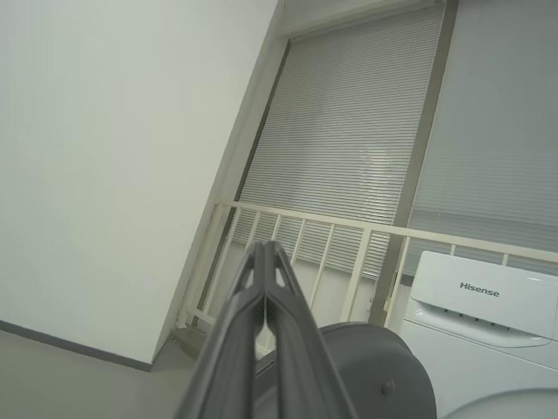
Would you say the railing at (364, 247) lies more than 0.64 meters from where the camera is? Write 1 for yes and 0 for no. 1
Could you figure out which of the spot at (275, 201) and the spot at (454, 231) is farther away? the spot at (275, 201)
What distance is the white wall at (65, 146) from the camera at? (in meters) 1.23 meters
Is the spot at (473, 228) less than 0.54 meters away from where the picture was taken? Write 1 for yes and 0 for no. 0
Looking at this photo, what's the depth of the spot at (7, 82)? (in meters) 1.13 meters
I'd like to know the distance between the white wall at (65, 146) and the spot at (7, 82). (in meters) 0.34 meters
